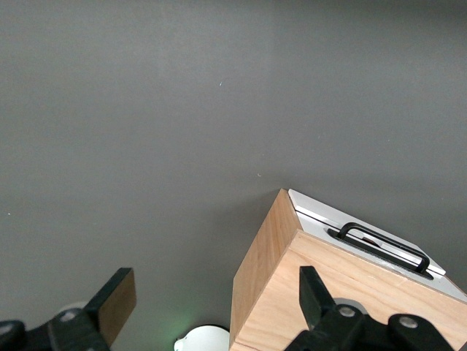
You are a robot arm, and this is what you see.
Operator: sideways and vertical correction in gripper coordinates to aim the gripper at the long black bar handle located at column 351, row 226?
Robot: right by 20.5 centimetres, then down by 4.6 centimetres
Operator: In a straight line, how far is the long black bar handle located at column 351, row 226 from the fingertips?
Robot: 37.5 centimetres
